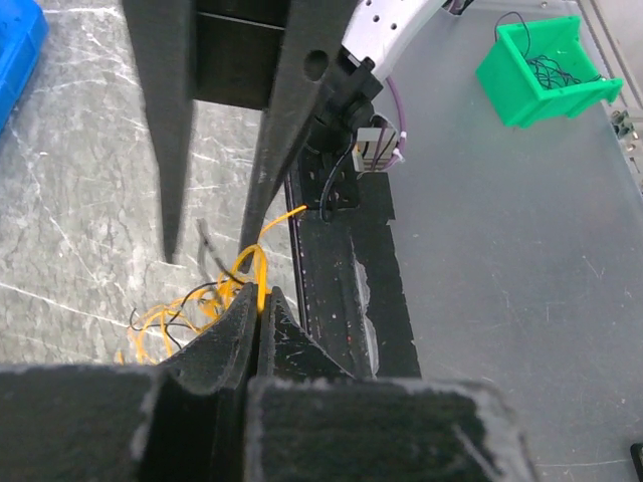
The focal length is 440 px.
Which is at less depth: the surface at (x=514, y=151) or the surface at (x=64, y=96)? Tell me briefly. It looks like the surface at (x=64, y=96) is nearer.
i need the depth for the surface at (x=207, y=116)
Tell me briefly. Somewhere near 54.1 centimeters.
The surface at (x=432, y=261) closer than 30 centimeters to the lens? Return a boolean. False
Quick one: depth of the surface at (x=25, y=71)? Tell me briefly. Around 47.6 centimeters.
